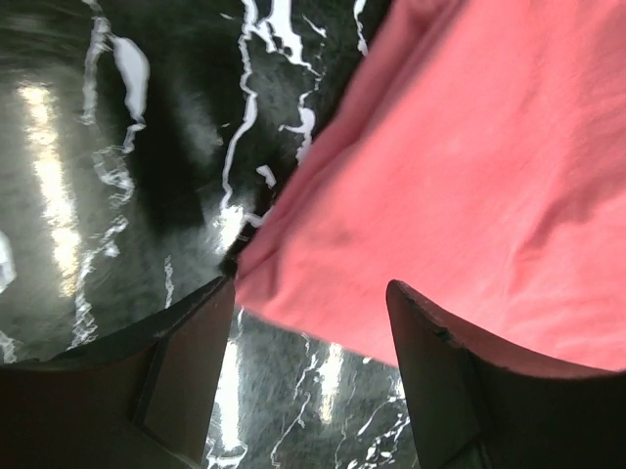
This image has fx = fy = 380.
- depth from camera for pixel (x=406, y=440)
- Estimated at 32.5 centimetres.
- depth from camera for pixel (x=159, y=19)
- Estimated at 13.1 centimetres.
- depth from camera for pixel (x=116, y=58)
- Estimated at 13.1 centimetres.
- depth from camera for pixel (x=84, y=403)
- Estimated at 5.5 centimetres.
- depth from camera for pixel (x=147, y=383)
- Estimated at 7.5 centimetres.
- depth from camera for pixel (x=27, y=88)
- Estimated at 12.6 centimetres.
